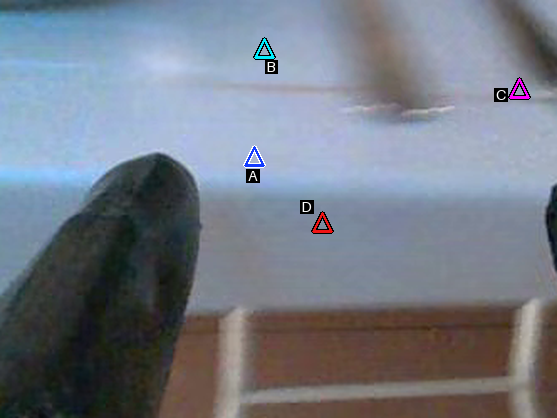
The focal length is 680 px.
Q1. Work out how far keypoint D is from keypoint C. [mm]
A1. roughly 70 millimetres

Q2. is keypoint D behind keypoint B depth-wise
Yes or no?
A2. no

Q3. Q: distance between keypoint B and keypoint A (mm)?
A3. roughly 45 millimetres

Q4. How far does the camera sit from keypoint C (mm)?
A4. roughly 171 millimetres

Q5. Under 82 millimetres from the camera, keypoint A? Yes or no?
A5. no

